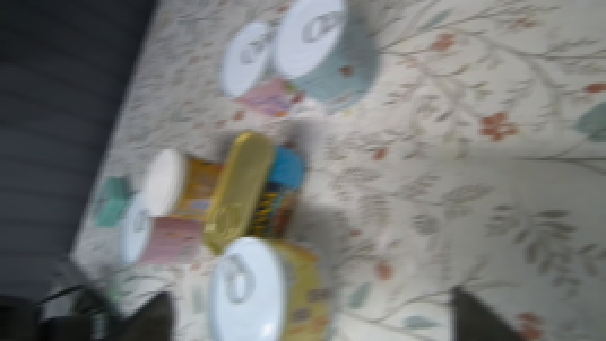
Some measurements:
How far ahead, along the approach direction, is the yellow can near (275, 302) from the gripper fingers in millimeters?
52mm
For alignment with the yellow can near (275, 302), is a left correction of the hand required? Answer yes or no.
Yes
